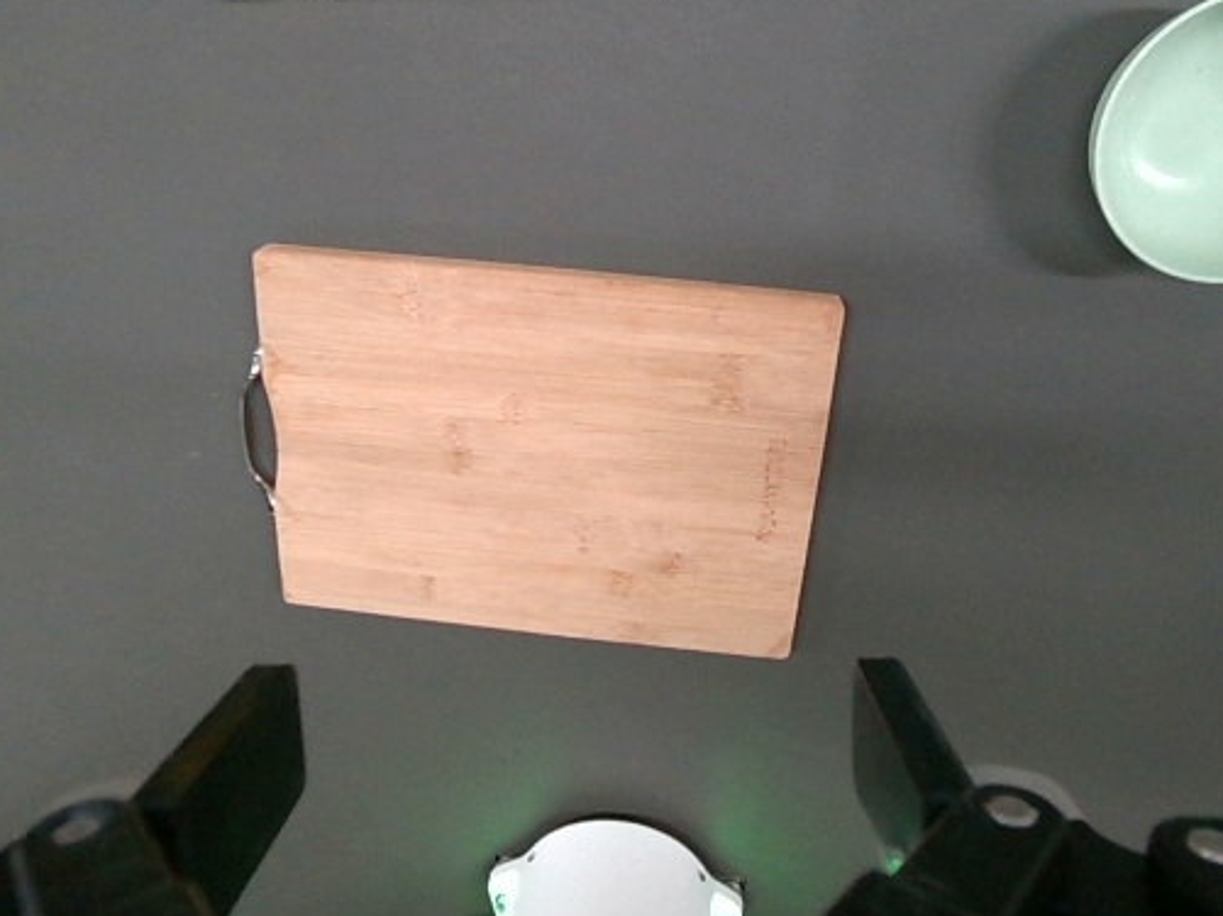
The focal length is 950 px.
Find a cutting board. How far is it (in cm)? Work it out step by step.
Pixel: (521, 450)
Edges: (275, 427), (817, 477)
Size in the image = sqrt((817 - 275)^2 + (477 - 427)^2) = 544 px
True size ≈ 32.7 cm
Distance from the camera = focal length * true size / size in the image = 950 * 32.7 / 544 = 57.1 cm
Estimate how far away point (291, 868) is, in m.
0.722
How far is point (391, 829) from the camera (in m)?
0.698
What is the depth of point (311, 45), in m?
0.501
